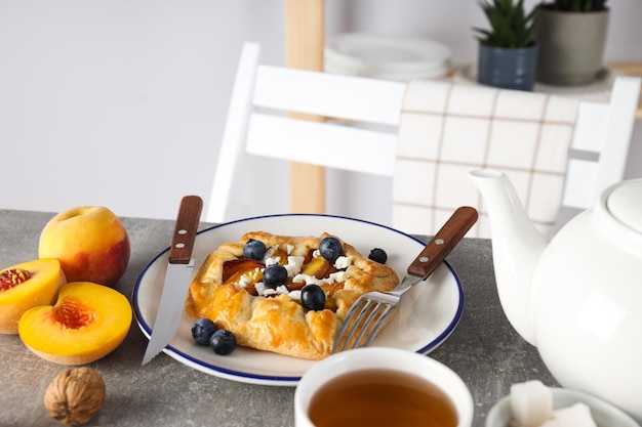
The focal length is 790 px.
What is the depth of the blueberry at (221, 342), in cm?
74.9
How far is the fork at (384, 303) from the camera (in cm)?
80.2
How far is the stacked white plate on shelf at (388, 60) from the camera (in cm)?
178.1
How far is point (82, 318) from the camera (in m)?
0.773
